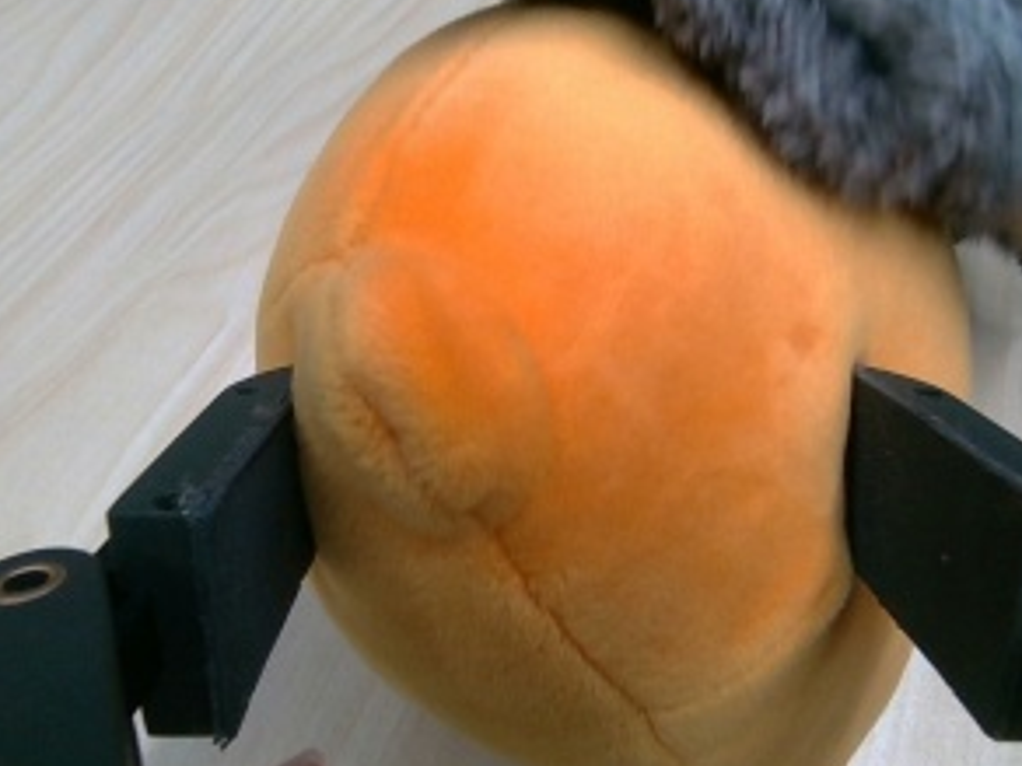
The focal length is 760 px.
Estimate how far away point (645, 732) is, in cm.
8.1
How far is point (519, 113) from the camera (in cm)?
8.0
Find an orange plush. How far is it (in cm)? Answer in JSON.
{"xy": [575, 306], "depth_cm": 7.6}
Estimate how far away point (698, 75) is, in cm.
8.6
